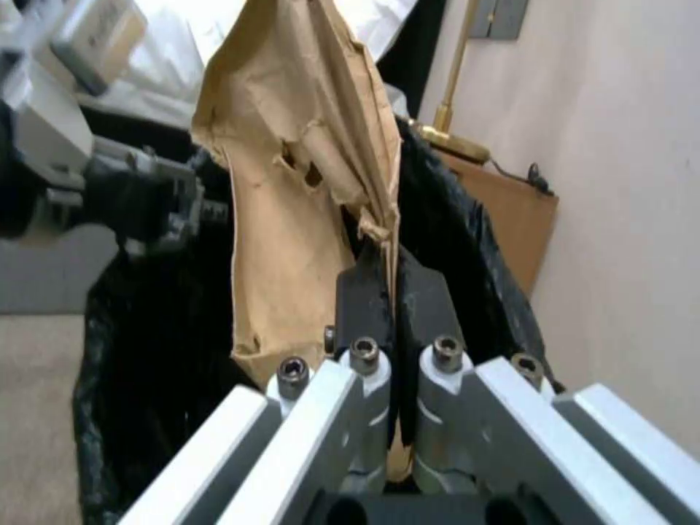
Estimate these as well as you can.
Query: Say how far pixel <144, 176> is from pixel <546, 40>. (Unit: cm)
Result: 94.5 centimetres
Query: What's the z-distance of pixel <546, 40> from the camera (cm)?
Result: 84.5 centimetres
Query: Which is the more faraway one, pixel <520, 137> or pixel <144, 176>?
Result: pixel <520, 137>
